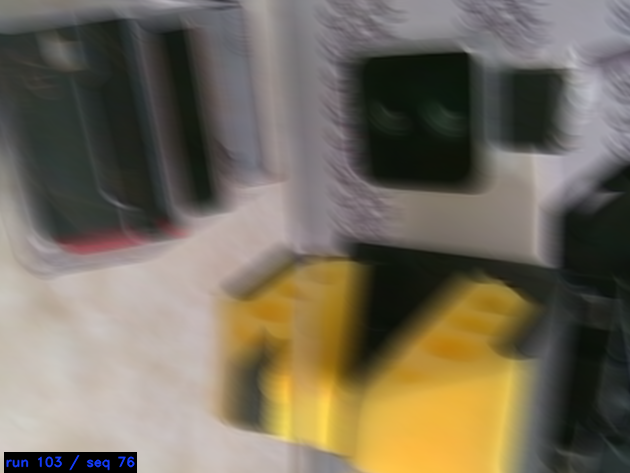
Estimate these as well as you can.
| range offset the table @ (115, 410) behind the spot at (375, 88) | 145 mm |
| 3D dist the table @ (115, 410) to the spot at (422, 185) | 227 mm |
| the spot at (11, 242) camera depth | 267 mm |
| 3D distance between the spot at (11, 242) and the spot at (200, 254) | 182 mm |
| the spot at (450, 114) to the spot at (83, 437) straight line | 238 mm |
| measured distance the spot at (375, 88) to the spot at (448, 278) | 60 mm |
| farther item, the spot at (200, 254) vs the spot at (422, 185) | the spot at (200, 254) |
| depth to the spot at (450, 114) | 182 mm |
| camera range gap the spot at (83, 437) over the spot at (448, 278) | 115 mm |
